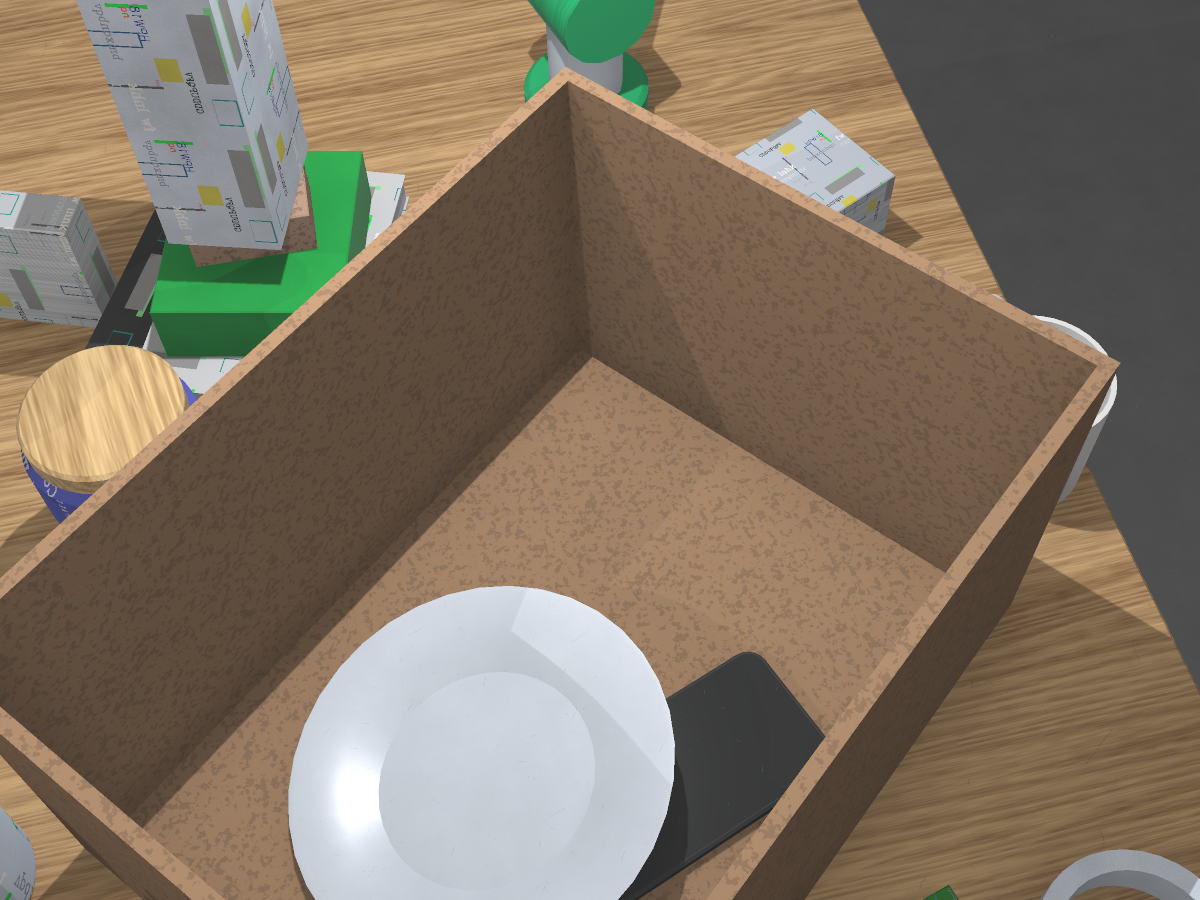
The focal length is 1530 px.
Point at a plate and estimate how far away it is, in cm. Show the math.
Position in the image: (484, 757)
Endpoints: (299, 743), (674, 743)
Size in pixels = 674 - 299 = 375 px
Real size ≈ 19.5 cm
Distance = focal length * real size / size in pixels = 1530 * 19.5 / 375 = 79.6 cm
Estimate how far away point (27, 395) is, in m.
0.760
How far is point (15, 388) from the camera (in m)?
0.921
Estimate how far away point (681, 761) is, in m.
0.773
